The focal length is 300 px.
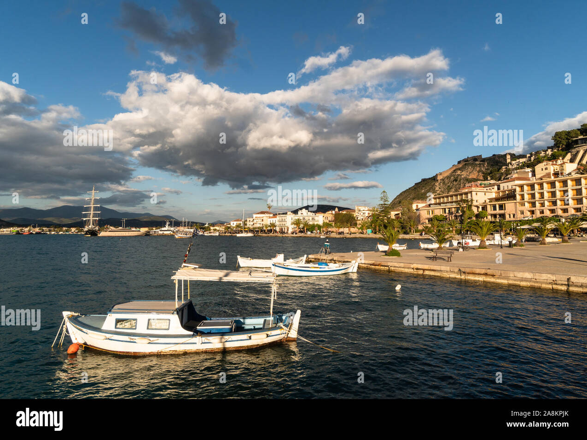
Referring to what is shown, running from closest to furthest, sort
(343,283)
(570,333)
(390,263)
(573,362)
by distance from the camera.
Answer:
(573,362)
(570,333)
(343,283)
(390,263)

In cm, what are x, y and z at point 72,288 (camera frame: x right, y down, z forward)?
(-2396, 751, 3265)

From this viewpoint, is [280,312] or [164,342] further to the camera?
[280,312]

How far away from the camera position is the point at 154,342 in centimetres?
1530

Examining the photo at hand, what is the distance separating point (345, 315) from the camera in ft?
74.6

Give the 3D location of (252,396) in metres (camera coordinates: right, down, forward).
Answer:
(-1.59, 6.94, 11.81)

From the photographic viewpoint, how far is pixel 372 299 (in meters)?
27.2

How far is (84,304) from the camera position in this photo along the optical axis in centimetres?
2600

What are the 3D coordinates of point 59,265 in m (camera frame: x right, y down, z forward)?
(-40.25, 7.94, 51.72)

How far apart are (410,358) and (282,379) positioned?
6558 millimetres

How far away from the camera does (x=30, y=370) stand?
46.8 feet

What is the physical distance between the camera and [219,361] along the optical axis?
14933 mm

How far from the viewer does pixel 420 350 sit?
1599 centimetres

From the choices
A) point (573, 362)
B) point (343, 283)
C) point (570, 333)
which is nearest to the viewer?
point (573, 362)

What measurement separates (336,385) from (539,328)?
574 inches

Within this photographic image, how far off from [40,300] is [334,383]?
94.9ft

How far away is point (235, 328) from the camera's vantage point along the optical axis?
17669mm

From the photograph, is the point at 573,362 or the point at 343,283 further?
the point at 343,283

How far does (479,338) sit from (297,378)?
36.6ft

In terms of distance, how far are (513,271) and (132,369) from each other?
33171 mm

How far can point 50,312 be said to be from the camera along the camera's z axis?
23.5m

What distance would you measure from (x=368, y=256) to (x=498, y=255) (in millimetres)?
19459

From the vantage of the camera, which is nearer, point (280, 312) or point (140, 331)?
point (140, 331)
